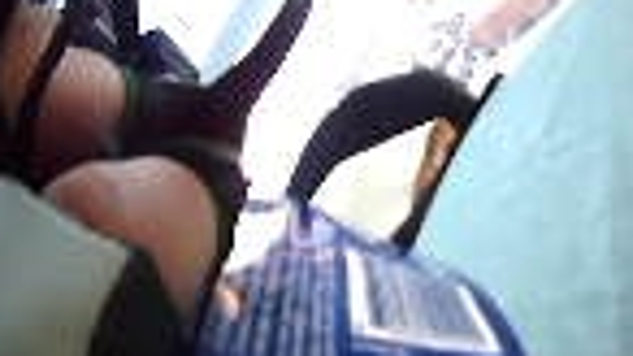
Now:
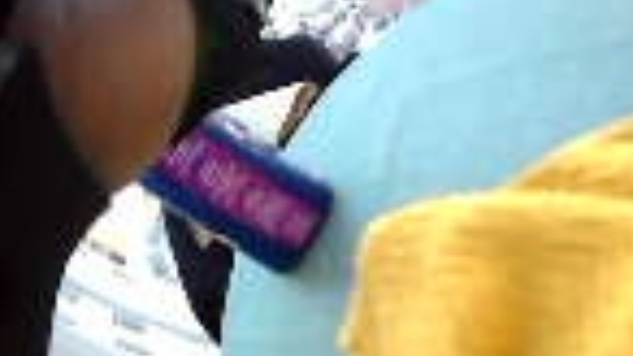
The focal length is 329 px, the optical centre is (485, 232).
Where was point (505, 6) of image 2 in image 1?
out of view
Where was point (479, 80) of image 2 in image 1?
out of view
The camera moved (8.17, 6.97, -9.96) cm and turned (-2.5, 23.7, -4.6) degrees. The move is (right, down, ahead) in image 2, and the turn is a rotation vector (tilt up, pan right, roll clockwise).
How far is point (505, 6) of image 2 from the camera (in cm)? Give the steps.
Match in image 1: out of view, so can't triangulate
Depth by eye ≈ 30.1 cm
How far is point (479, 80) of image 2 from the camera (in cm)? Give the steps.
Match in image 1: out of view, so can't triangulate
Depth by eye ≈ 25.9 cm
